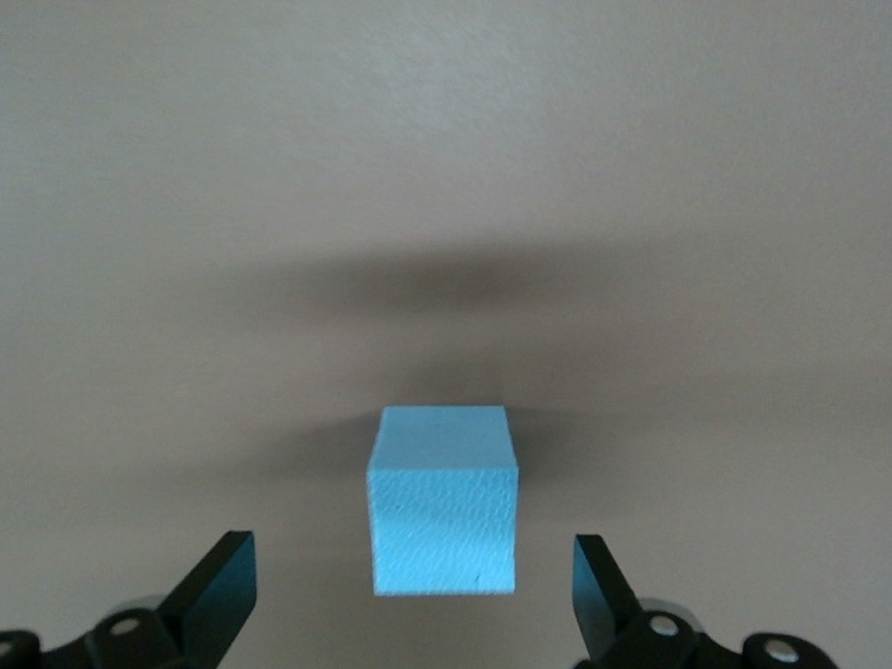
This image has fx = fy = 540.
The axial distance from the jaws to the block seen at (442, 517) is 49 mm.
